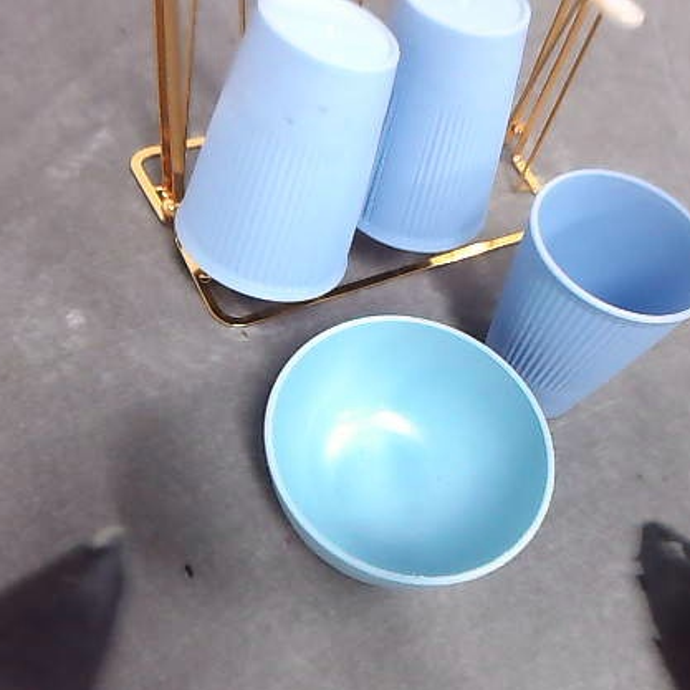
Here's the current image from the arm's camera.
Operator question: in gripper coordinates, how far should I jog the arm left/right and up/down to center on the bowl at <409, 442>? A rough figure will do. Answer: It's 1 cm right and 9 cm down.
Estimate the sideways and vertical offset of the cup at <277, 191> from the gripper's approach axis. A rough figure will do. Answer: It's 4 cm left and 3 cm up in the gripper's frame.
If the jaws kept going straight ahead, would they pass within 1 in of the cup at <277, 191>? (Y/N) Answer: N
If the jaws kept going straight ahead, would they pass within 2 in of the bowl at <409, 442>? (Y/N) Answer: N
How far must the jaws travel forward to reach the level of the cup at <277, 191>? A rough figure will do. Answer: 20 cm ahead.
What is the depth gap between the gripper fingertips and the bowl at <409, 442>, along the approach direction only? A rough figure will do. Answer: Roughly 22 cm ahead of the tips.
